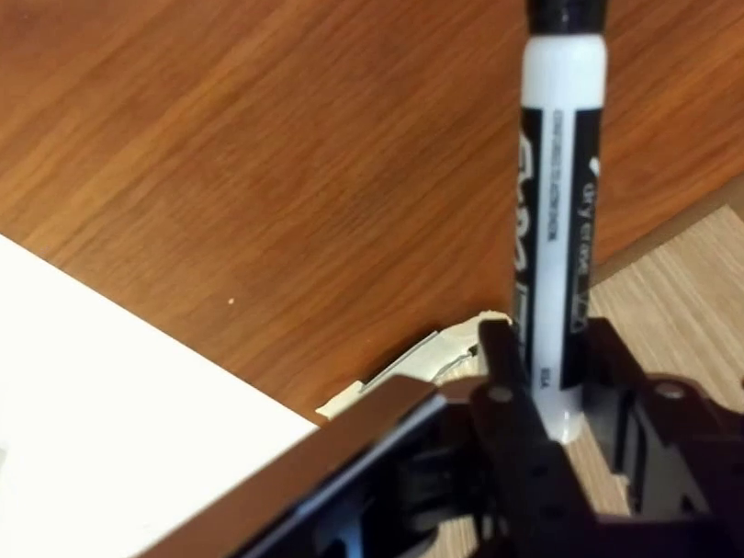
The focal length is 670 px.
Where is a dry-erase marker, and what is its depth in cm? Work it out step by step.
Position in the image: (566, 55)
Edge pixels: (518, 196), (595, 199)
Apparent size = √((595 − 518)² + (199 − 196)²) = 77 px
Real size ≈ 1.6 cm
Depth = focal length × real size / apparent size = 670 × 1.6 / 77 = 13.9 cm
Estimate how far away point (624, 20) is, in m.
0.22
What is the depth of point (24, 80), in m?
0.21
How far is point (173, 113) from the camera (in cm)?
21.9
